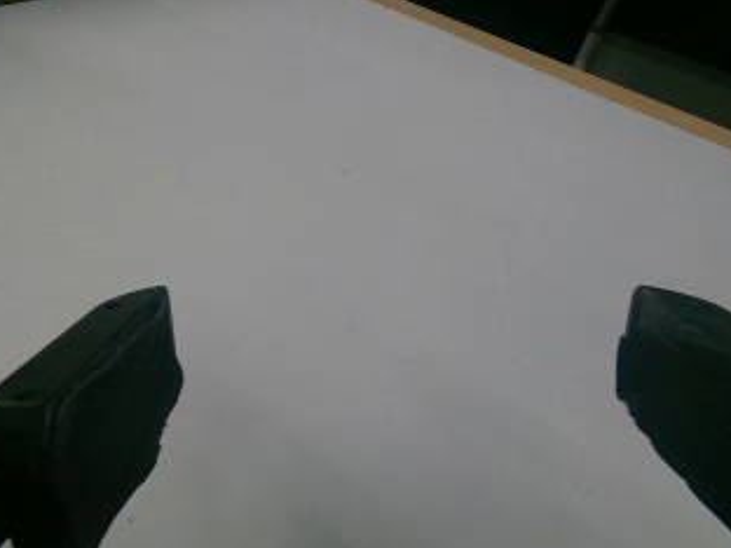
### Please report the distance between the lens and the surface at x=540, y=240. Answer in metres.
around 0.245 m

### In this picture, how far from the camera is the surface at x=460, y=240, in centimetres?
around 23.3 cm

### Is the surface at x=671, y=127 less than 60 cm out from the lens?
yes

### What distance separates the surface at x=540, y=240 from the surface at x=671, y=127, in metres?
around 0.203 m

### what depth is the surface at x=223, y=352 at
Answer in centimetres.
around 16.7 cm

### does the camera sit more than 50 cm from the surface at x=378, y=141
no

